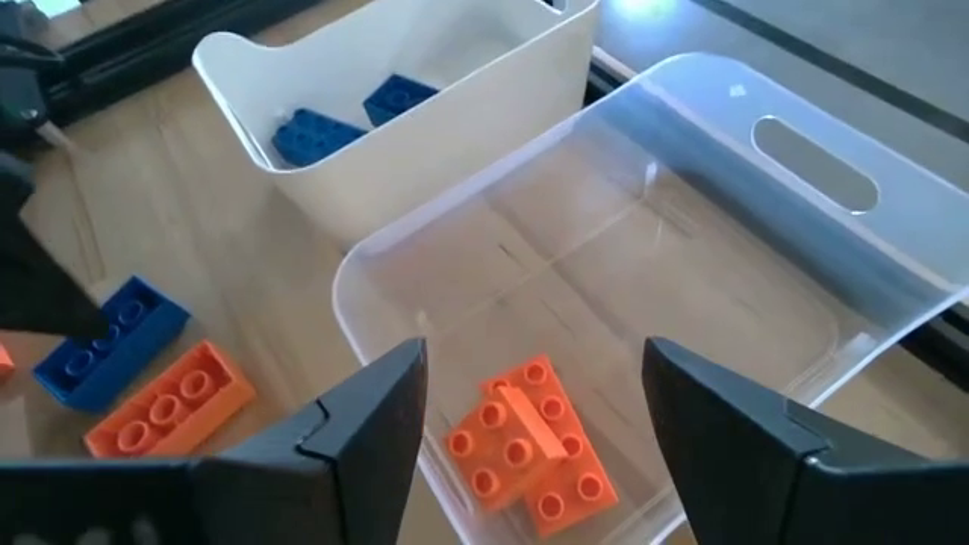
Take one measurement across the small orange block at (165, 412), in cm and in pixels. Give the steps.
Physical size ≈ 3.8 cm
Opposite edges: (145, 387), (194, 447)
Apparent size = √((194 - 145)² + (447 - 387)²) = 77 px
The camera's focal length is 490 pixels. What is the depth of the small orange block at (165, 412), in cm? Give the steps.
Depth = focal length · physical size / apparent size = 490 · 3.8 / 77 = 24.2 cm
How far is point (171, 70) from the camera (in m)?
0.399
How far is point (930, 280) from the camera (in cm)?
20.4
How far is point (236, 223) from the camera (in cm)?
30.8
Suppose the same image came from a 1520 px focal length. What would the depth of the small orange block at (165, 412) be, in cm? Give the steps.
Depth = focal length · physical size / apparent size = 1520 · 3.8 / 77 = 75.0 cm
